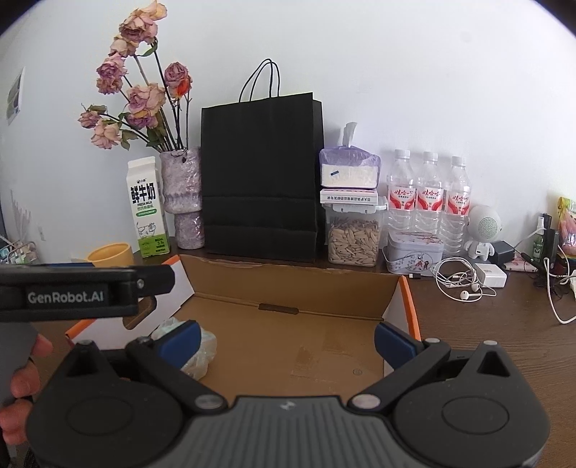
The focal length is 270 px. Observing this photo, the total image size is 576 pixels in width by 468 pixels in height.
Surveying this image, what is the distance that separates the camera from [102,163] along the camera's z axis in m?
0.739

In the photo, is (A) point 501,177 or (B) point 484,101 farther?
(A) point 501,177

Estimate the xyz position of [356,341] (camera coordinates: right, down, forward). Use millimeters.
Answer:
(80, 97, 304)

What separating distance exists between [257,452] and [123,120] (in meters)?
0.719

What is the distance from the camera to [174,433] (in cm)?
4.2

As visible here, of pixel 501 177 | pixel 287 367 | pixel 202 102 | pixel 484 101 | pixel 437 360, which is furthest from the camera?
pixel 202 102

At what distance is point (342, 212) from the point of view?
0.476 meters

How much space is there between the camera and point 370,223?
18.64 inches

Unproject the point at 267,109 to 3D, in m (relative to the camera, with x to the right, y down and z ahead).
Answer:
(-0.041, -0.286, 0.451)

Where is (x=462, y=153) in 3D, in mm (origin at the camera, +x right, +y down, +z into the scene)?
(375, -230, 456)

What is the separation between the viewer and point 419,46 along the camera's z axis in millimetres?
387

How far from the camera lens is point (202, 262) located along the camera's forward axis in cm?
38.2

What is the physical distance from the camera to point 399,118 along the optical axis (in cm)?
47.2

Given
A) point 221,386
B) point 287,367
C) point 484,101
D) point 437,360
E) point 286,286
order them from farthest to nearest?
point 484,101, point 286,286, point 287,367, point 221,386, point 437,360

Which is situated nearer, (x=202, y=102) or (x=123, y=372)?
(x=123, y=372)

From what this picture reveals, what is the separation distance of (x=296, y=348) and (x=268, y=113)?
41.2cm

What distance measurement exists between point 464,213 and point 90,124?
91.7 cm

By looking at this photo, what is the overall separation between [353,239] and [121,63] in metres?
0.586

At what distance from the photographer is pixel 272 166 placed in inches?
19.02

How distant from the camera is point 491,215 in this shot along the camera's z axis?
0.433 meters

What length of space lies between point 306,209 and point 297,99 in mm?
207

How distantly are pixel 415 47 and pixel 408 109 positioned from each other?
0.521 ft

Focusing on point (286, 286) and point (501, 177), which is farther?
point (501, 177)
